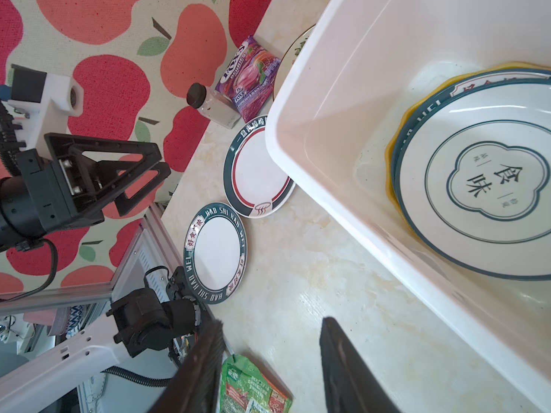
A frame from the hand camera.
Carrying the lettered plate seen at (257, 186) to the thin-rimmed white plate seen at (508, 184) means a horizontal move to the right in the frame.
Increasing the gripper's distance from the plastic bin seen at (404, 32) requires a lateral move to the left.
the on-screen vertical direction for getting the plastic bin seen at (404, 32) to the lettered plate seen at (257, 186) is down
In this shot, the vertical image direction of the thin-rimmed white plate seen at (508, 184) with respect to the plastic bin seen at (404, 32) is down.
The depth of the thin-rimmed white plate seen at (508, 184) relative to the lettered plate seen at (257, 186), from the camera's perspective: closer.
